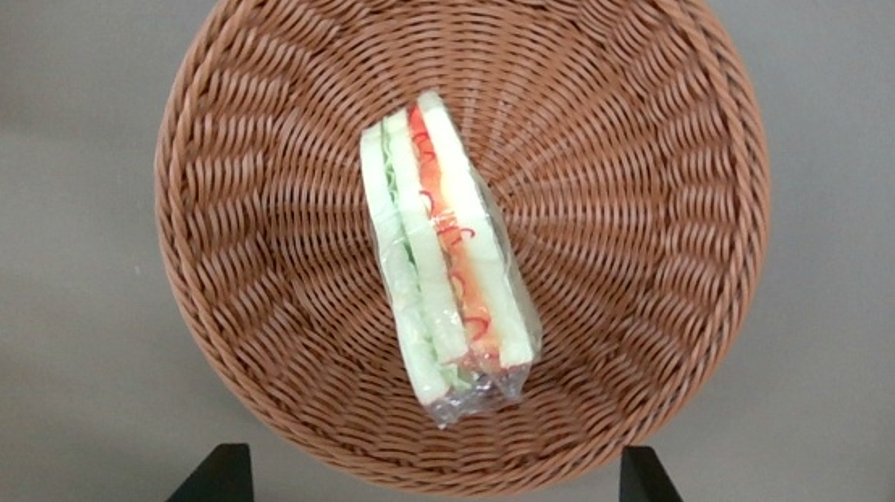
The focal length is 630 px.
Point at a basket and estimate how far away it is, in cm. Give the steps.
Location: (645, 104)
Endpoints: (155, 191), (768, 191)
Span in the image = 768 - 155 = 613 px
Real span ≈ 28.8 cm
Distance = focal length * real span / span in the image = 630 * 28.8 / 613 = 29.6 cm
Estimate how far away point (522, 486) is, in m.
0.323
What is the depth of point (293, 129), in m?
0.331
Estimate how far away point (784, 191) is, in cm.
34.8
